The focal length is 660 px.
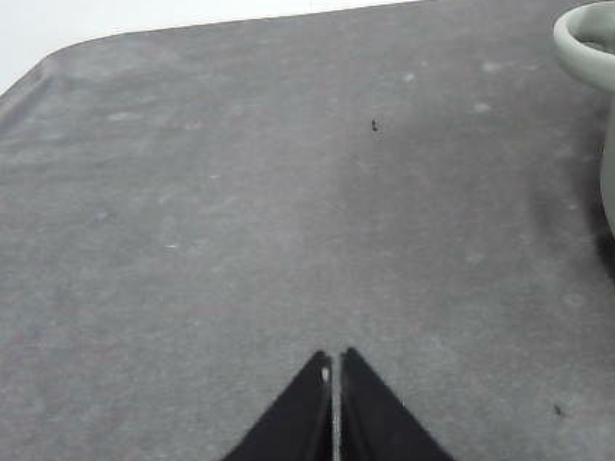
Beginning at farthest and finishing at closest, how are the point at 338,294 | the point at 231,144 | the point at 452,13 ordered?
the point at 452,13 > the point at 231,144 > the point at 338,294

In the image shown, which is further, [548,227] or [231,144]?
[231,144]

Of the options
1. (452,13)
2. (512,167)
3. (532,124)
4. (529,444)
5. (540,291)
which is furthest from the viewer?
(452,13)

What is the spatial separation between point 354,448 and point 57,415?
23.0cm

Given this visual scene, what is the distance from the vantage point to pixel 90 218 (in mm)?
423

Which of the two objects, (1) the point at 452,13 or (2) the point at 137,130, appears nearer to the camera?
(2) the point at 137,130

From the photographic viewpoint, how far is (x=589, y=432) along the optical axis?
0.24 m

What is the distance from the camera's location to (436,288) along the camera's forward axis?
12.54 inches

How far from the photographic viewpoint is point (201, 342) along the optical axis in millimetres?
314

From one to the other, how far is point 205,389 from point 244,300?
5.7cm

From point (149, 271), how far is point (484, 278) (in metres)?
0.18

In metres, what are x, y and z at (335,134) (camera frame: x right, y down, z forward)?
(0.020, -0.069, 0.470)

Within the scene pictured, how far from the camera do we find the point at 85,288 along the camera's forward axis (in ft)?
1.19

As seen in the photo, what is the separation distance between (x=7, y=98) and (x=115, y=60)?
11.1 cm

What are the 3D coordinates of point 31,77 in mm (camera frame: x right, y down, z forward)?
(-281, -157, 691)

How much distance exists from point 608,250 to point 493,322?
77 mm

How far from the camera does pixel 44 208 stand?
1.456 ft

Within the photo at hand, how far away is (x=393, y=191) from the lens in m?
0.40

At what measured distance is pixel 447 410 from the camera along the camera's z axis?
25.9 cm

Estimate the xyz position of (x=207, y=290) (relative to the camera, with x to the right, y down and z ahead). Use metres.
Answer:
(-0.052, 0.031, 0.346)

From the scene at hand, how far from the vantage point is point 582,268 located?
12.34 inches

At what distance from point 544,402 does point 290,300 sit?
12.9cm

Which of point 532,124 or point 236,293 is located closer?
point 236,293
